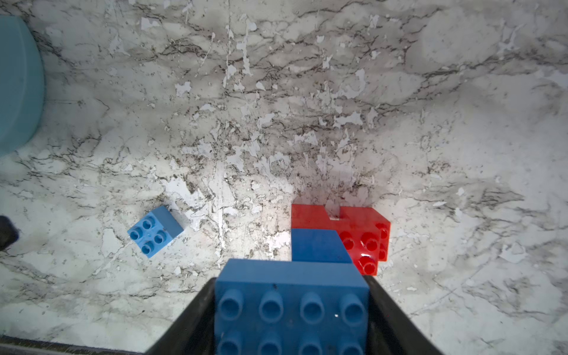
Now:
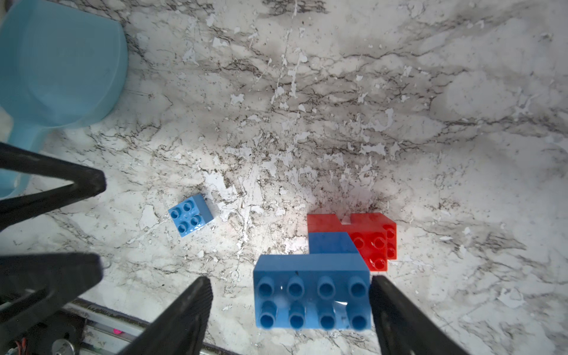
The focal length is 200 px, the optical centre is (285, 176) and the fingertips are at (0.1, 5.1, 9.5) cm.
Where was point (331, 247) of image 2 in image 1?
[317, 248]
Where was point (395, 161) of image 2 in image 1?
[374, 129]
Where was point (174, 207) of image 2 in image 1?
[133, 227]
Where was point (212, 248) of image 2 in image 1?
[188, 262]
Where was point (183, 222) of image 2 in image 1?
[147, 241]
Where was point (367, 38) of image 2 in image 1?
out of view
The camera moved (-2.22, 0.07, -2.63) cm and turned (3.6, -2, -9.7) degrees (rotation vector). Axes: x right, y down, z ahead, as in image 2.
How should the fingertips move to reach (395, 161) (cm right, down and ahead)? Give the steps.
Match in image 1: (374, 129)
Lens distortion: small
Corrected for the turn = (374, 129) rotated by (-3.6, 2, 9.7) degrees = (387, 158)
Disparity in x = 387 − 395 = -8 px, too small to triangulate
Estimated depth ≈ 21.0 cm
Right of the camera = (x − centre x) × depth / focal length = (395 − 285) × 21.0 / 200 = 11.6 cm
Down from the camera = (y − centre y) × depth / focal length = (161 − 176) × 21.0 / 200 = -1.6 cm
From the fingertips = (right, down, depth) − fingertips = (11.6, -1.6, 21.0) − (0.1, 5.1, 9.5) = (11.5, -6.7, 11.5) cm
Would the fingertips close on that exact spot? no
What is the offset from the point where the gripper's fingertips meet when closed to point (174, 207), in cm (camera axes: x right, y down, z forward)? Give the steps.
Match in image 1: (133, 227)
Lens distortion: small
Corrected for the turn = (133, 227) rotated by (-3.6, 2, 9.7) degrees = (134, 213)
Disparity in x = 134 − 174 = -40 px
Pixels from centre = 134 − 285 = -151 px
Depth = (focal length × move right − pixels from centre × move ahead) / disparity = (200 × (-2.22) − (-151) × (-2.63)) / (-40) = (-444 − 397.13) / (-40) = -841.13 / (-40) = 21.0 cm
Right of the camera ≈ -11.7 cm
Down from the camera ≈ 3.0 cm
From the fingertips = (right, down, depth) − fingertips = (-11.7, 3.0, 21.0) − (0.1, 5.1, 9.5) = (-11.8, -2.1, 11.5) cm
Would the fingertips close on that exact spot? no
